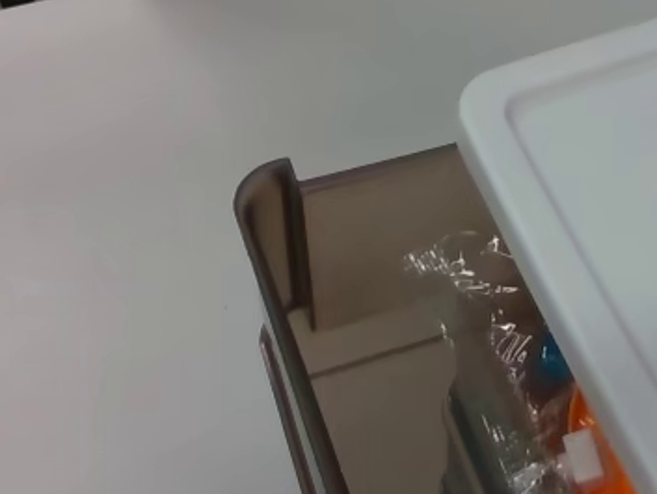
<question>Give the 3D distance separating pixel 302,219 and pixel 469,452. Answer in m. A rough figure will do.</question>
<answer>Pixel 302,219 and pixel 469,452 are 0.09 meters apart.</answer>
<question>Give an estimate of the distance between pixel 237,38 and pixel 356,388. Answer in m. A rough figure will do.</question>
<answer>Measured point to point, pixel 237,38 and pixel 356,388 are 0.44 meters apart.</answer>
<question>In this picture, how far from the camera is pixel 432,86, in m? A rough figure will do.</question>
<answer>The distance from the camera to pixel 432,86 comes out to 0.75 meters.</answer>
